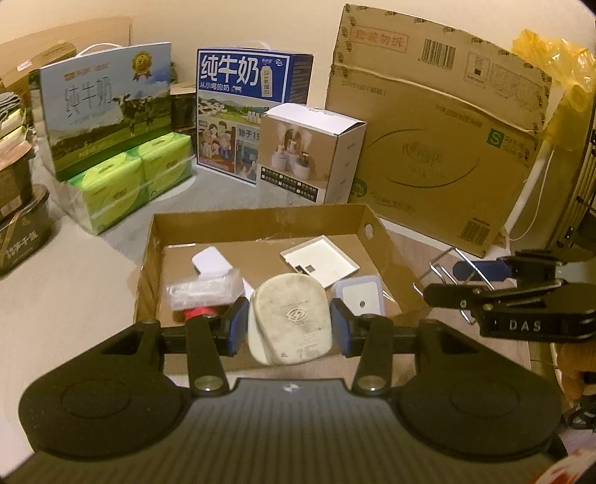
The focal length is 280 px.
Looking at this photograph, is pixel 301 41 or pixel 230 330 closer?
pixel 230 330

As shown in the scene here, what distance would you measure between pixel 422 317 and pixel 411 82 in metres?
0.36

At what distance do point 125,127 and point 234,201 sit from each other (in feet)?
0.85

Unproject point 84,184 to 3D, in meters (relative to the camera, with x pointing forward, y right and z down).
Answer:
(0.341, -0.322, -0.080)

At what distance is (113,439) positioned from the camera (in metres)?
0.04

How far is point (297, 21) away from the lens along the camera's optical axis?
85.8 cm

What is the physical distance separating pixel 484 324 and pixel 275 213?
1.054ft

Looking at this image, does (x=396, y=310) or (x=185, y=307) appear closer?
(x=185, y=307)

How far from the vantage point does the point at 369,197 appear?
0.53 metres

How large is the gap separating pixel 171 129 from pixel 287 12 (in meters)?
0.78

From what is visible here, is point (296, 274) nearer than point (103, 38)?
Yes

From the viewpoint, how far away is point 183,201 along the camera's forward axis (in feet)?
1.62

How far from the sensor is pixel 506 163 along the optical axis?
0.36 meters

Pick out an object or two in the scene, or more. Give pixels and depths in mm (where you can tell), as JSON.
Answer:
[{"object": "shallow cardboard tray", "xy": [145, 268], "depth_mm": 284}, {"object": "yellow plastic bag", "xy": [548, 56]}, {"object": "big carton", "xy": [428, 149], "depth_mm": 420}, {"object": "worn white plug adapter", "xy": [291, 324], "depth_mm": 132}, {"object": "white pole", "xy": [525, 191]}]

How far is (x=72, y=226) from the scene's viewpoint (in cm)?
39.9

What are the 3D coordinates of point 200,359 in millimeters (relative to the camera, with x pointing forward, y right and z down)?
(71, -26, 35)

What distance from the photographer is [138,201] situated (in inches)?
17.67

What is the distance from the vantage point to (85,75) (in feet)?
0.95
